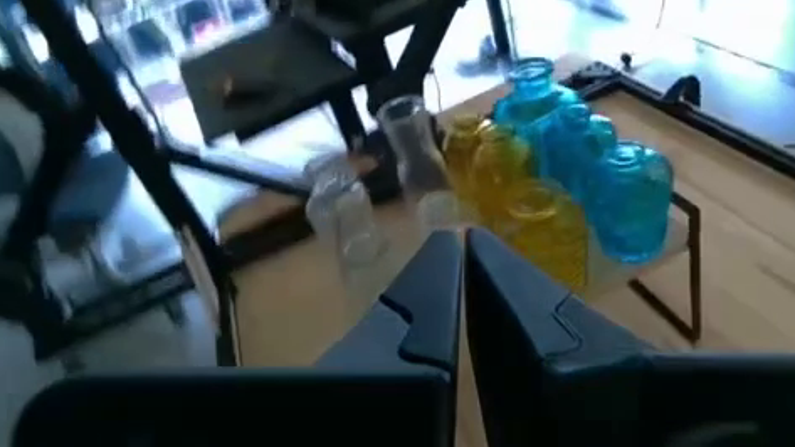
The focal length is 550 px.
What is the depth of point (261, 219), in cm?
90.2
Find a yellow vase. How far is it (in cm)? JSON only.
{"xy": [543, 226], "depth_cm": 40.4}
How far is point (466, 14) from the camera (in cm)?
338.6
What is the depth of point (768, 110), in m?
2.071
